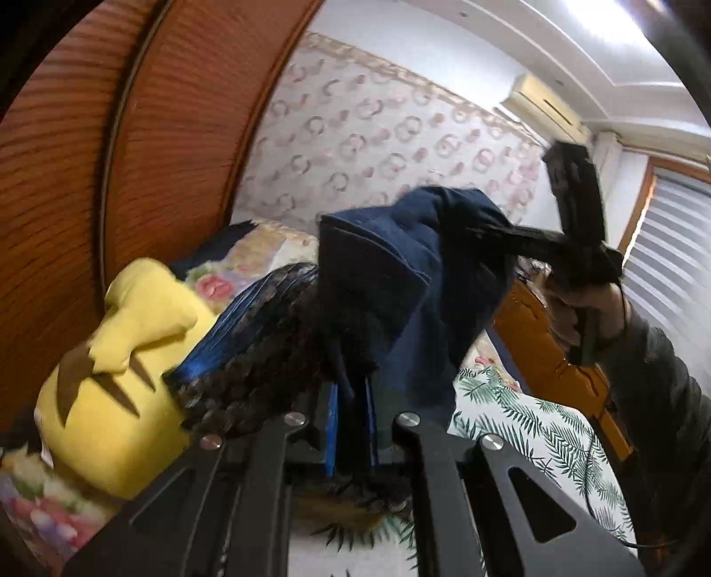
Input: distance camera pixel (328, 200)
Output: approximately 1.98 metres
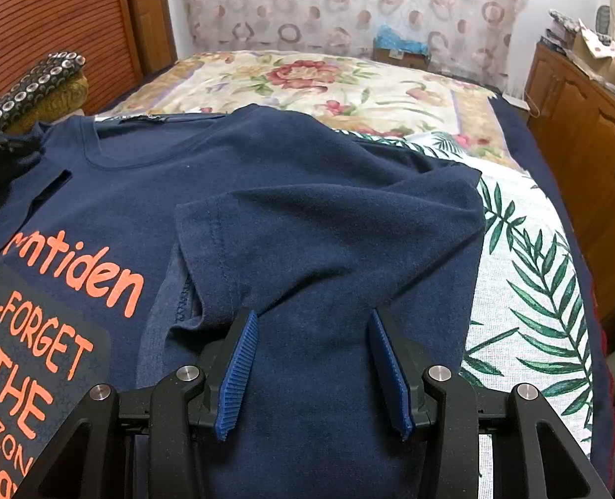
Input: distance camera pixel (286, 355)
Output: approximately 0.11 metres
